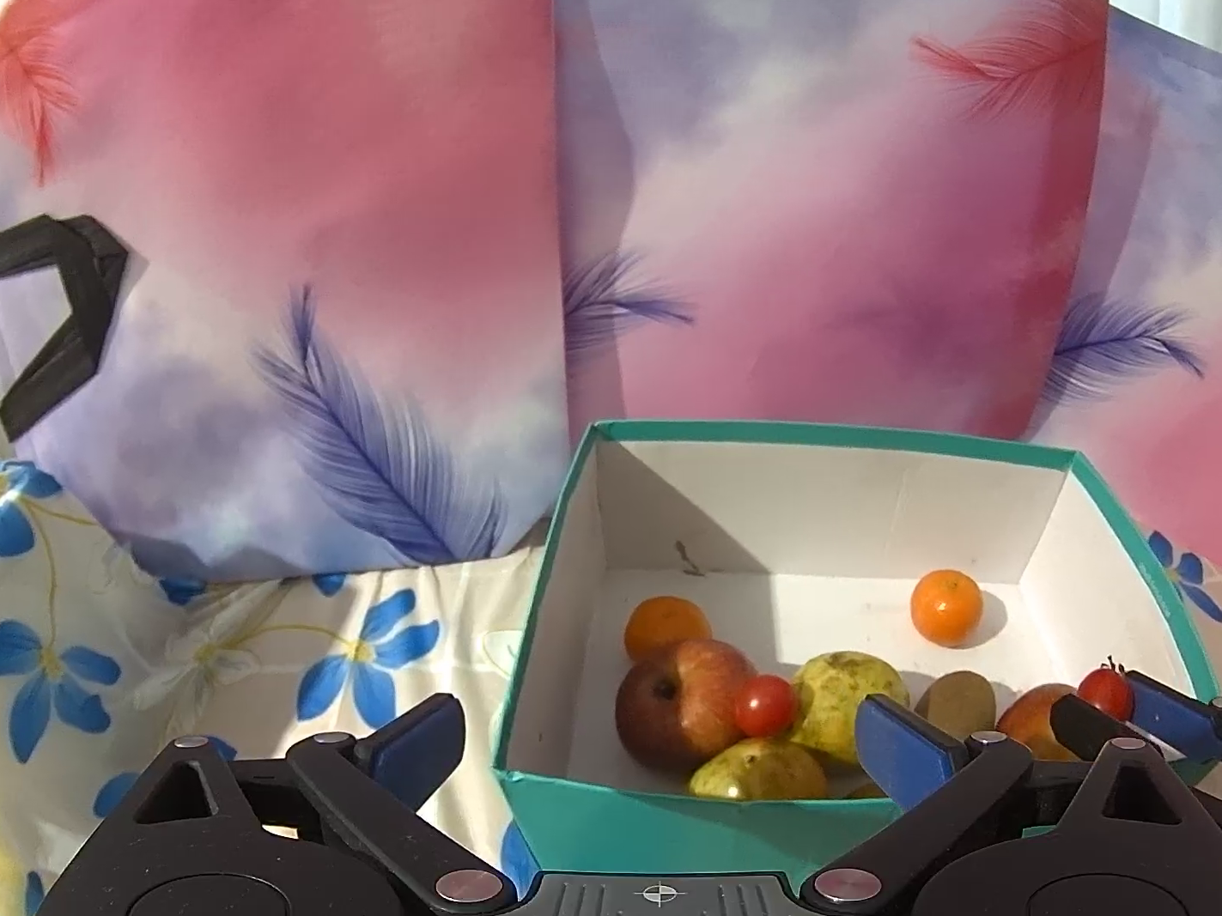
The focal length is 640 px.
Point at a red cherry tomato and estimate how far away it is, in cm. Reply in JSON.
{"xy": [767, 704], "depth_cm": 24.8}
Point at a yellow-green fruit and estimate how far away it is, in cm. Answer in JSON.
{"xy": [834, 684], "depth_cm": 26.2}
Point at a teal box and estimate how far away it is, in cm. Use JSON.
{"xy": [800, 533], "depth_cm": 37.1}
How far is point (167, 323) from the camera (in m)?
0.275
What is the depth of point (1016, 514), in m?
0.344
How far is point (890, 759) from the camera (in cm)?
11.3
